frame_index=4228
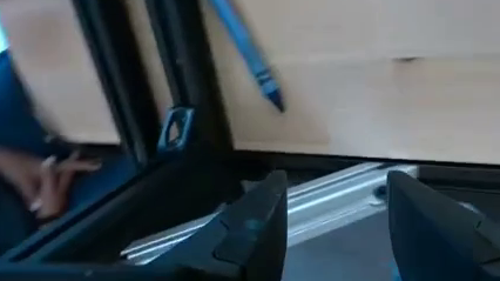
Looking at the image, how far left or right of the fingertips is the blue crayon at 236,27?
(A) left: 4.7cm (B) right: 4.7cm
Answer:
A
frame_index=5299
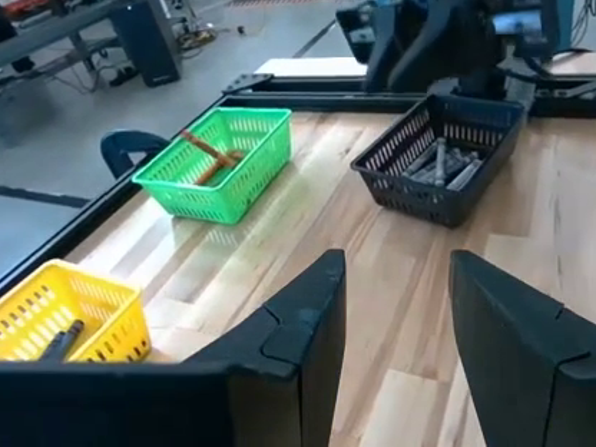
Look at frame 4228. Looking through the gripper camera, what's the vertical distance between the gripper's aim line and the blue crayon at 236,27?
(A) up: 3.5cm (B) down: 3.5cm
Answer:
A
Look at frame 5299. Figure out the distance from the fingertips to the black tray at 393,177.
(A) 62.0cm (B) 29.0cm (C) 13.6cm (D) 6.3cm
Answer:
B
